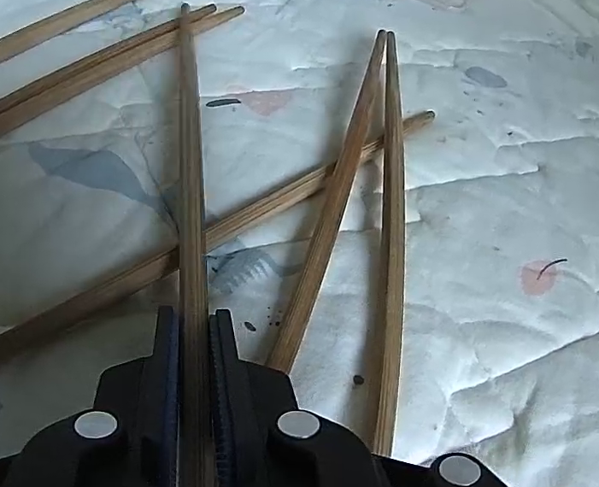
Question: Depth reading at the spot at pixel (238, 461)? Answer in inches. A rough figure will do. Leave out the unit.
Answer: 3

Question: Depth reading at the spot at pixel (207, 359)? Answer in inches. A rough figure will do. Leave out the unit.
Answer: 5

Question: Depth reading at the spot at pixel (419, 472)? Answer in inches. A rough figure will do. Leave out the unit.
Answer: 3

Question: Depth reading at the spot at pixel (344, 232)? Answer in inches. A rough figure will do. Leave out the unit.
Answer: 7

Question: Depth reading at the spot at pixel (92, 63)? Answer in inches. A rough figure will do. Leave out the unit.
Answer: 8

